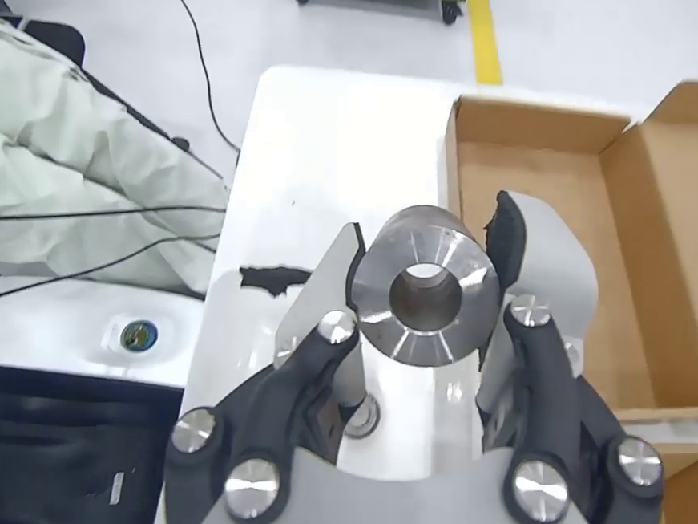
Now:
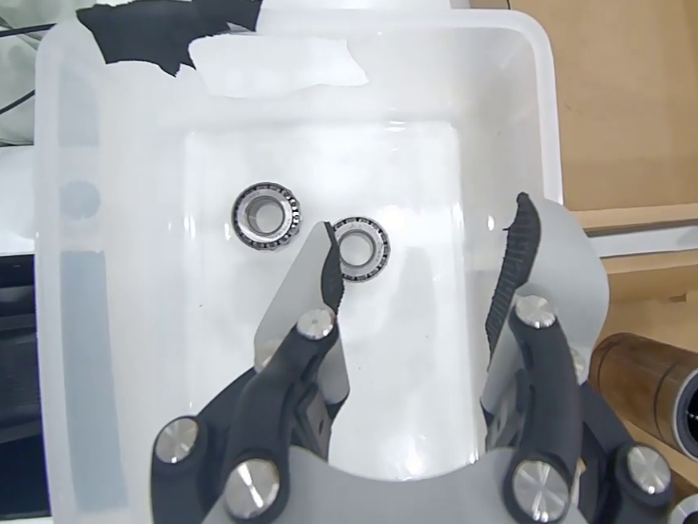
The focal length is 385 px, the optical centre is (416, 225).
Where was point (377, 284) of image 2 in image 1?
[363, 445]
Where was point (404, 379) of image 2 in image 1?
out of view
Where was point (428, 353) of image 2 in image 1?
hidden
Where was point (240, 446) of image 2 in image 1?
on the gripper
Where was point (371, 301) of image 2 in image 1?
[357, 458]
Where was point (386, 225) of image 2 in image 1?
[377, 400]
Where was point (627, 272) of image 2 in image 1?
hidden
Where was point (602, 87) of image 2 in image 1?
hidden
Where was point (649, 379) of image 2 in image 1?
out of view
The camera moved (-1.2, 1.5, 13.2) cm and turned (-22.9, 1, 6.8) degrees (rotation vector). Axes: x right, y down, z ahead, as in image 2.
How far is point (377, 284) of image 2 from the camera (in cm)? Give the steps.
In image 1: (363, 445)
Lens distortion: small
With the camera's turn undone = (363, 445) rotated by (22.9, -1, -6.8) degrees = (378, 276)
Disparity in y = 276 − 284 = -8 px, too small to triangulate
Depth by eye ≈ 23.3 cm
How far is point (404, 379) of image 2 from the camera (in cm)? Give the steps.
In image 1: out of view, so can't triangulate
Depth by eye ≈ 23.2 cm
